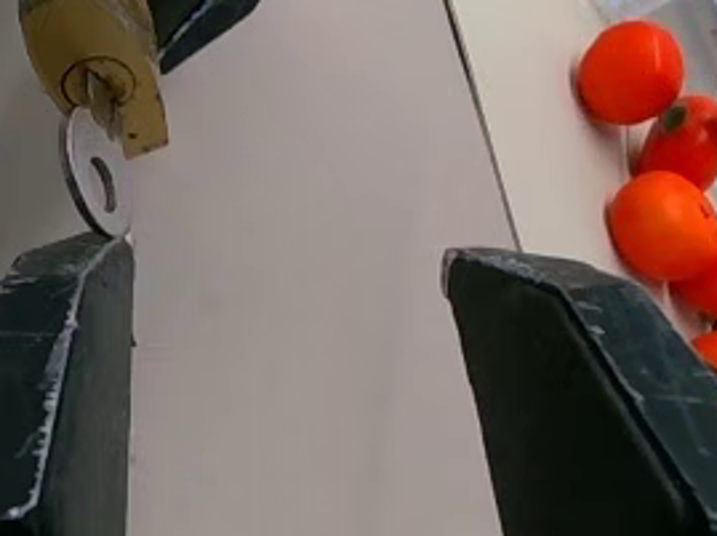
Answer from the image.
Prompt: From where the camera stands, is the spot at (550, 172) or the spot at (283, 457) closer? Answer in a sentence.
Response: Looking at the spot at (550, 172) and the spot at (283, 457), what sits nearer the lens is the spot at (283, 457).

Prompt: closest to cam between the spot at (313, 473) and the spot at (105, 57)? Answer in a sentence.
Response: Comparing how far the spot at (313, 473) and the spot at (105, 57) are from the camera, the nearer is the spot at (105, 57).

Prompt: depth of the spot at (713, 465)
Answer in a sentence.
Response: From the look of it, the spot at (713, 465) is 6.8 cm from the camera.

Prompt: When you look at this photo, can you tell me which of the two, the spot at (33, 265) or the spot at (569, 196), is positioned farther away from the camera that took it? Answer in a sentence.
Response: Given the spot at (33, 265) and the spot at (569, 196), the farther one from the lens is the spot at (569, 196).

